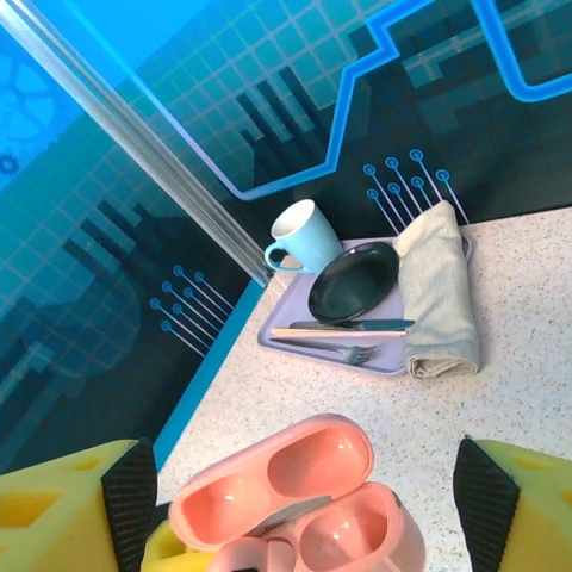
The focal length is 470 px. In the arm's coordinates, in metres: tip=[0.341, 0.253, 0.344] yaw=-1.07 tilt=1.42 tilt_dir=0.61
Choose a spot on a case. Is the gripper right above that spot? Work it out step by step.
Case: pixel (296, 495)
Spot straight below the gripper: (396, 537)
Error right in the image ≈ -0.022 m
Error up in the image ≈ 0.014 m
Image right, in the arm's axes = (cos(yaw), sin(yaw)) = (cos(-1.07), sin(-1.07)) = (0.480, -0.877)
Image up, in the arm's axes = (-sin(yaw), cos(yaw)) = (0.877, 0.480)
Move = error right × image right + error up × image up = -0.022 × (0.480, -0.877) + 0.014 × (0.877, 0.480) = (0.002, 0.026) m
New position = tip + move = (0.341, 0.253) + (0.002, 0.026) = (0.343, 0.279) m
Distance to move = √(0.002² + 0.026²) = 0.026 m
Lined up (within 0.02 m)? 0.026 ≥ 0.02, so no
